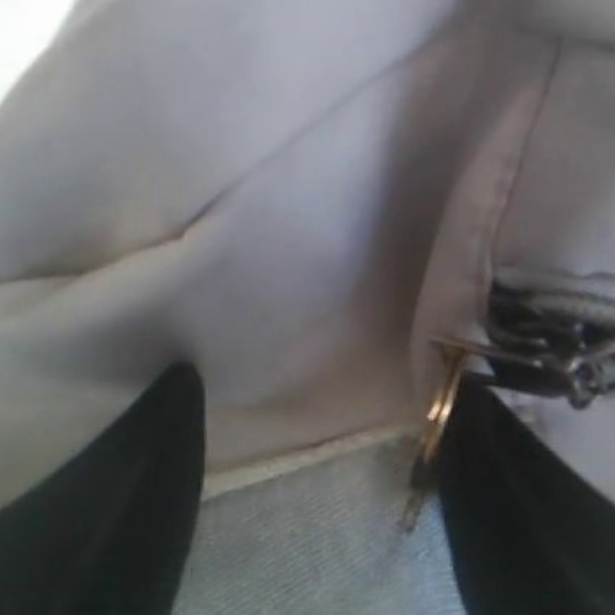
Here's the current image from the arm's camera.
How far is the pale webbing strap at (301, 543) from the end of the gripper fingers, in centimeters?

The Euclidean distance from the gripper fingertips to the pale webbing strap at (301, 543) is 1.9 centimeters.

